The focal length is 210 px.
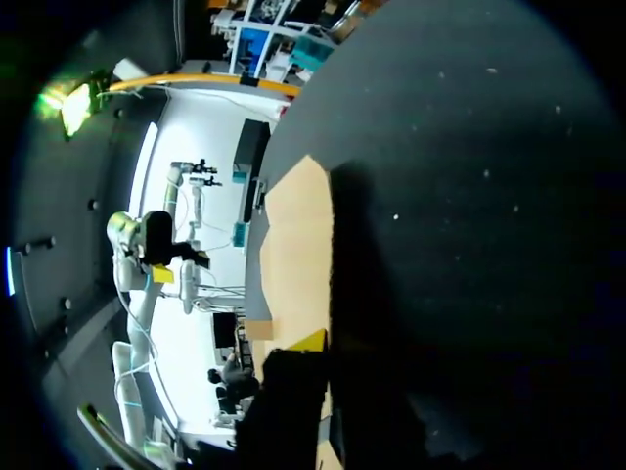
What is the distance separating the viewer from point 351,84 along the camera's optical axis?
5.65 inches

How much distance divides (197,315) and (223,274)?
2.742ft

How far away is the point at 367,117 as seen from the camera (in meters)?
0.121

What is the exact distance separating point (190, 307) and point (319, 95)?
1771mm

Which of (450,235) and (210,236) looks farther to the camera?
(210,236)

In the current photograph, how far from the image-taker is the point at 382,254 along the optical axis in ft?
0.334

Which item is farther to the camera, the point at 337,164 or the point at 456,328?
the point at 337,164

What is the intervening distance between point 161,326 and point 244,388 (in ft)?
5.612

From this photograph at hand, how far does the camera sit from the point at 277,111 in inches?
112.30

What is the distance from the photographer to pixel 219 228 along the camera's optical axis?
8.846 feet

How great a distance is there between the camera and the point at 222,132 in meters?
2.480

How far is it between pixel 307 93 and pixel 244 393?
306.6 cm

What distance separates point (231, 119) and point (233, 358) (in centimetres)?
355.1

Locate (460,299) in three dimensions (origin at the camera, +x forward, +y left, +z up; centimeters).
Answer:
(6.1, -4.8, -1.7)

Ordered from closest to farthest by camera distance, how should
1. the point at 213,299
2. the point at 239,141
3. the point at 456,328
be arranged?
the point at 456,328
the point at 239,141
the point at 213,299

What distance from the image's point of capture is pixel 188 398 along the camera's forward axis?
2.549 meters

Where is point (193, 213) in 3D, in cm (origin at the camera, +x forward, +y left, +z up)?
(207.1, 162.5, 45.4)

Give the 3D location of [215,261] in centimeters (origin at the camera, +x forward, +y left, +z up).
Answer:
(274.5, 167.1, -15.6)

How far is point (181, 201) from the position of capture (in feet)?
6.846

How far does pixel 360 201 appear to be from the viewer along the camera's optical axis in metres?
0.122

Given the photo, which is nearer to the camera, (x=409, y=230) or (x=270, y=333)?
(x=409, y=230)

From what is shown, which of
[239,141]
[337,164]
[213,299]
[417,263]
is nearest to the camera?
[417,263]

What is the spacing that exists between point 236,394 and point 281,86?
124.15 inches
